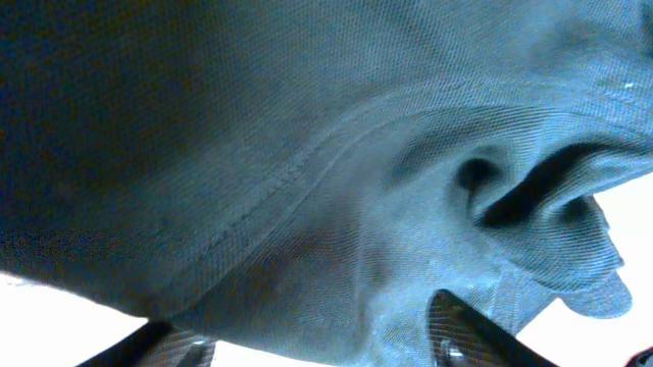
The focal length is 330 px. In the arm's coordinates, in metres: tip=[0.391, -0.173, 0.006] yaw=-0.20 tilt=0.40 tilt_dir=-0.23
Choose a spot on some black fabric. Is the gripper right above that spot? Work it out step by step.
Black fabric: at (291, 162)
Where the gripper would land: (306, 268)
Gap right in the picture ≈ -0.004 m
Gap up in the picture ≈ 0.038 m
Picture right, in the arm's axes = (cos(yaw), sin(yaw)) = (cos(-0.20), sin(-0.20)) = (0.980, -0.199)
Picture up, in the arm's axes = (-sin(yaw), cos(yaw)) = (0.199, 0.980)
Move = gap right · picture right + gap up · picture up = -0.004 · (0.980, -0.199) + 0.038 · (0.199, 0.980) = (0.004, 0.038) m
New position = tip + move = (0.391, -0.173) + (0.004, 0.038) = (0.395, -0.135) m
Distance to move = √(0.004² + 0.038²) = 0.038 m
Lined up (within 0.02 m)? 0.038 ≥ 0.02, so no
